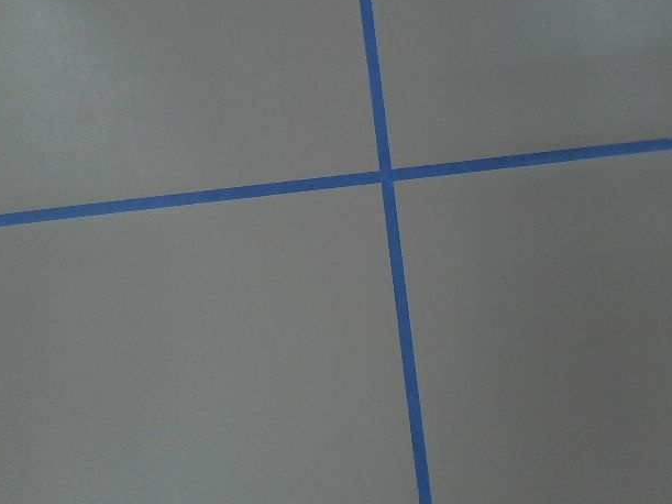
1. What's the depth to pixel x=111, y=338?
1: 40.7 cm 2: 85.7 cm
1: 40.7 cm
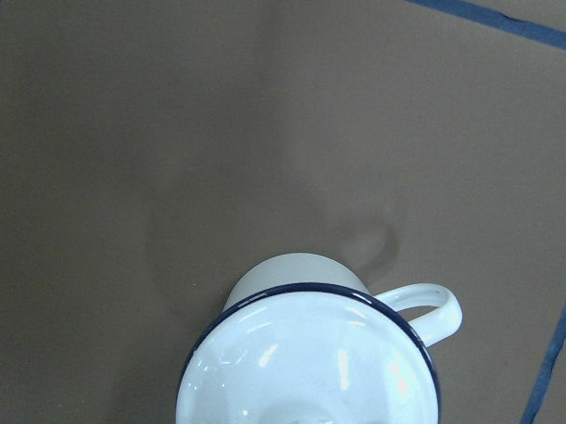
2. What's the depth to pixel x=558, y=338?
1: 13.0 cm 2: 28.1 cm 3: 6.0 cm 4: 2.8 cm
2: 28.1 cm
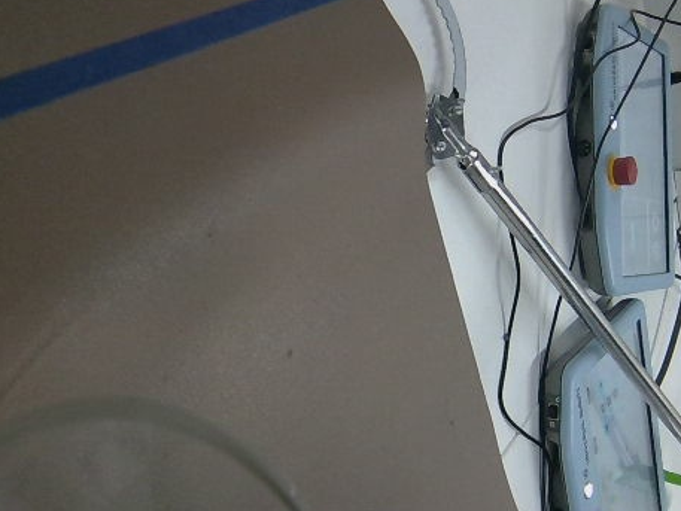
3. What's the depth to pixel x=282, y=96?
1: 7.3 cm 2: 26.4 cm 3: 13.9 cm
2: 26.4 cm
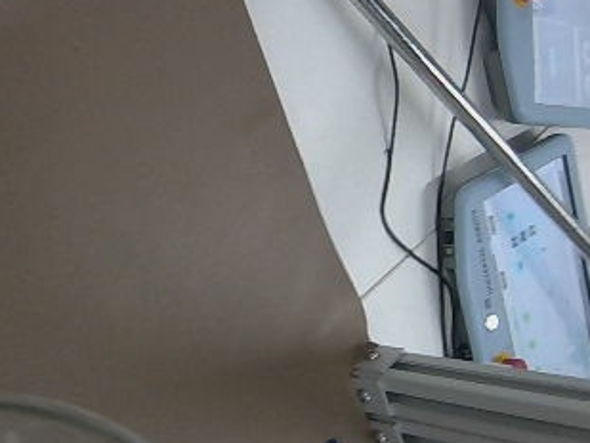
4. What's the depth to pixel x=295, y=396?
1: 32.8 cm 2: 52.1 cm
2: 52.1 cm
